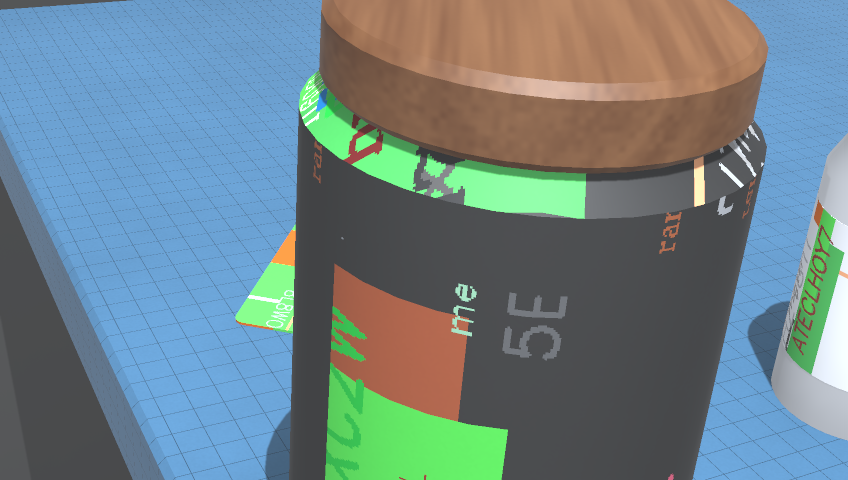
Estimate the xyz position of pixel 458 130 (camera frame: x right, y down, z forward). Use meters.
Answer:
(0.005, -0.017, 0.185)

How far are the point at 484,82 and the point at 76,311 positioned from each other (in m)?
0.233

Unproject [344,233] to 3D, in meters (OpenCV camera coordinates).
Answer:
(-0.013, -0.001, 0.203)

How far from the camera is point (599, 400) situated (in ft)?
0.667

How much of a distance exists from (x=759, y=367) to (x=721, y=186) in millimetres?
176

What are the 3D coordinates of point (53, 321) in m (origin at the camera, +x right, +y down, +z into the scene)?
(-0.209, 0.046, 0.681)

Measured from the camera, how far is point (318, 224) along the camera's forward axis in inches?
8.26

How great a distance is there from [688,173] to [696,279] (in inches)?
0.75

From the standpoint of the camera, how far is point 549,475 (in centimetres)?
20.9

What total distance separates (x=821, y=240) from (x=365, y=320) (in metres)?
0.162

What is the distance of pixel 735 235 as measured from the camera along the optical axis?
20.6 centimetres

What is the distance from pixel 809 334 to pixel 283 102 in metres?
0.261

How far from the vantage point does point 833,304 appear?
1.044ft

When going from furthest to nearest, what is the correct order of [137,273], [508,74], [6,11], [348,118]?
1. [6,11]
2. [137,273]
3. [348,118]
4. [508,74]

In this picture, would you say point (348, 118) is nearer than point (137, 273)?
Yes

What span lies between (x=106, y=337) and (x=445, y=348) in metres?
0.176

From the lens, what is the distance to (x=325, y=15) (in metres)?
0.205

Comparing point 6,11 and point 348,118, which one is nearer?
point 348,118

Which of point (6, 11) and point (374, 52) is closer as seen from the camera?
point (374, 52)

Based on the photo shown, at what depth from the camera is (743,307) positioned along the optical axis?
389 mm

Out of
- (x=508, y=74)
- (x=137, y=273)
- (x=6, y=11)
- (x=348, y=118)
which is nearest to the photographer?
(x=508, y=74)

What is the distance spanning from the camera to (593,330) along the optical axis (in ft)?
0.642

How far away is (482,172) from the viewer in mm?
188
